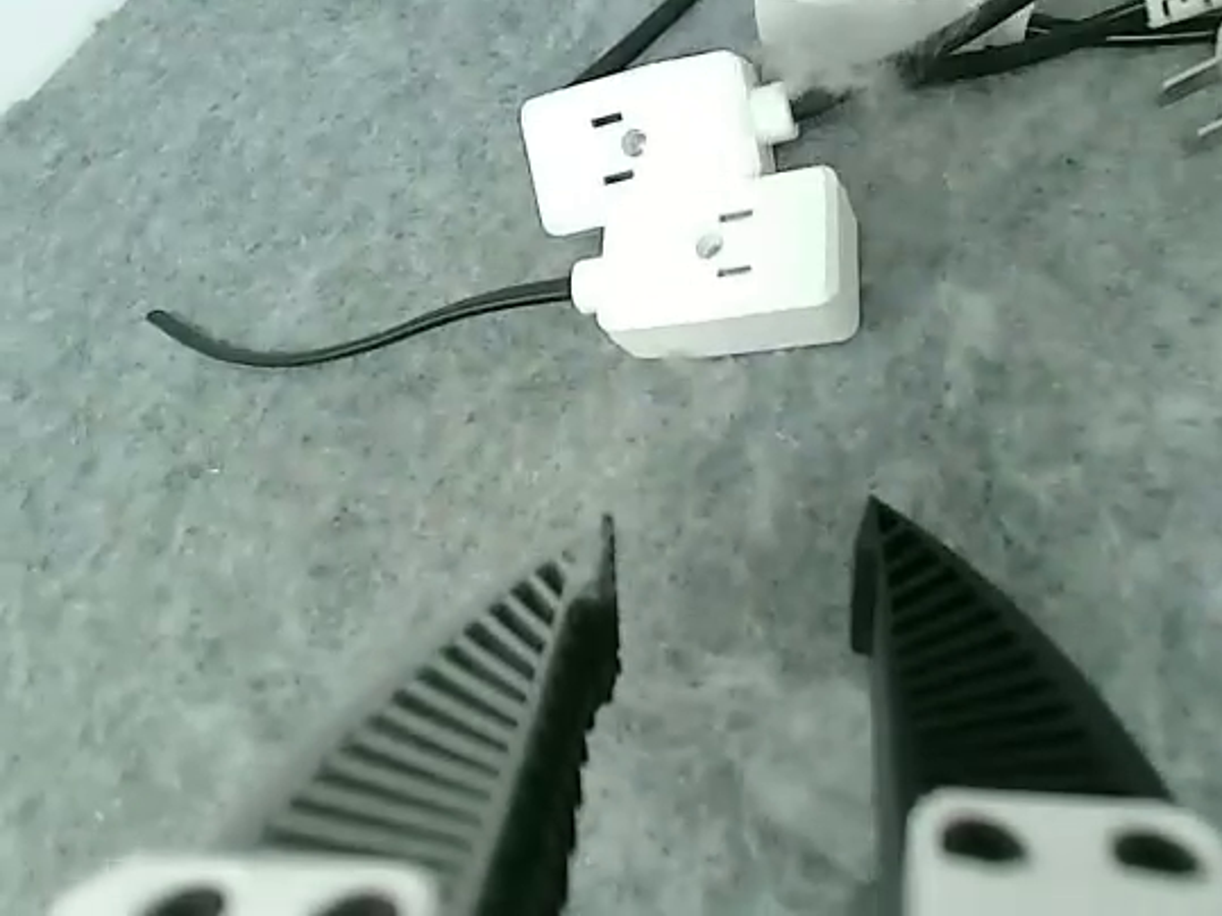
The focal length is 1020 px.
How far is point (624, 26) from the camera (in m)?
0.263
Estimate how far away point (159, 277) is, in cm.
28.0
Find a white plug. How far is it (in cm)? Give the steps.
Position in the image: (742, 268)
Opposite edges: (572, 285), (856, 251)
Apparent size = √((856 − 572)² + (285 − 251)²) = 286 px
Real size ≈ 5.8 cm
Distance = focal length × real size / apparent size = 1020 × 5.8 / 286 = 20.7 cm
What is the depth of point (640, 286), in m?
0.201
